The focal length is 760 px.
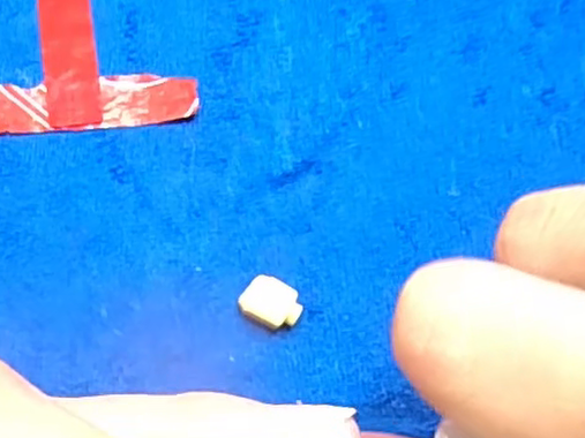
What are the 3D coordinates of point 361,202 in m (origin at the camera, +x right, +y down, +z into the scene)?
(0.016, -0.004, 0.199)

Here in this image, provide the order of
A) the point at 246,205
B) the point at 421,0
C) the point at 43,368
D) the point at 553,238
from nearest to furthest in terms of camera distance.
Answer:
the point at 553,238 → the point at 43,368 → the point at 246,205 → the point at 421,0

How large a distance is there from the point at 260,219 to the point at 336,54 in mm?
50

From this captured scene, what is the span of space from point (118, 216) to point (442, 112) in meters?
0.09

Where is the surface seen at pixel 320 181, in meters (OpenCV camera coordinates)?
(0.006, -0.009, 0.198)

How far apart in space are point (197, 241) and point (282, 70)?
0.05 metres

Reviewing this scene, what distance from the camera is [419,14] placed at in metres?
0.22

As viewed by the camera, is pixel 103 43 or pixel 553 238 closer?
pixel 553 238

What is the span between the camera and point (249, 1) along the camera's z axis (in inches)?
8.34

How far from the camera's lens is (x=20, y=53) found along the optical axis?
0.642 ft

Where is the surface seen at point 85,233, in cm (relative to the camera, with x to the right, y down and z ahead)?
(-5.1, 0.3, 18.4)

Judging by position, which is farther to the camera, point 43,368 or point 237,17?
point 237,17

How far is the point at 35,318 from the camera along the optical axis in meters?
0.17

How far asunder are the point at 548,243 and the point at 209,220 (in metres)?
0.09

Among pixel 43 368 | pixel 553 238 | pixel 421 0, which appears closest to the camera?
pixel 553 238

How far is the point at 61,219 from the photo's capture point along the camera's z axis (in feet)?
0.60

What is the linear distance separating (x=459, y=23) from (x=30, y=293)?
134 millimetres

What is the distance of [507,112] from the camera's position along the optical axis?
0.21 m

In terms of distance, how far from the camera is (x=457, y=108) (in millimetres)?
211

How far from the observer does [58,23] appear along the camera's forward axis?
0.656 ft

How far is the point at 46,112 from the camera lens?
0.19 m

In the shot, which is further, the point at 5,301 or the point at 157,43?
the point at 157,43

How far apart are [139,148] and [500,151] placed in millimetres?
92
